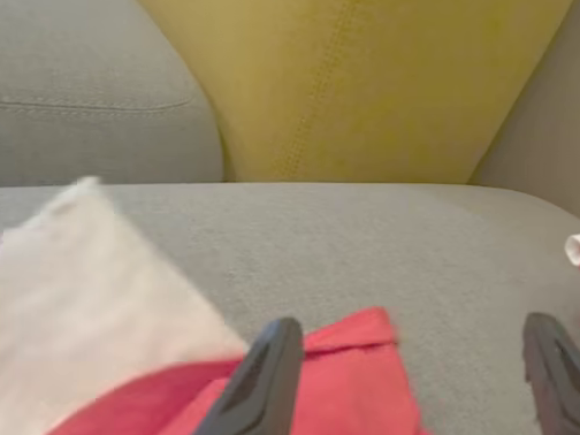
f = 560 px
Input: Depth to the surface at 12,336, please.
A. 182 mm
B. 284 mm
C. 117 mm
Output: A. 182 mm
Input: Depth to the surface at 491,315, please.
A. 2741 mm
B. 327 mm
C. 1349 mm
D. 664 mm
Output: B. 327 mm
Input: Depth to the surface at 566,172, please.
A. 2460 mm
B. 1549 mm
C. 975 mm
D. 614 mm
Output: D. 614 mm
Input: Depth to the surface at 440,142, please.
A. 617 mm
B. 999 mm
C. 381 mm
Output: A. 617 mm
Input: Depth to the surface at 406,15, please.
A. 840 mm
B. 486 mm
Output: B. 486 mm
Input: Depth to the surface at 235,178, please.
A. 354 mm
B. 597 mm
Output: B. 597 mm
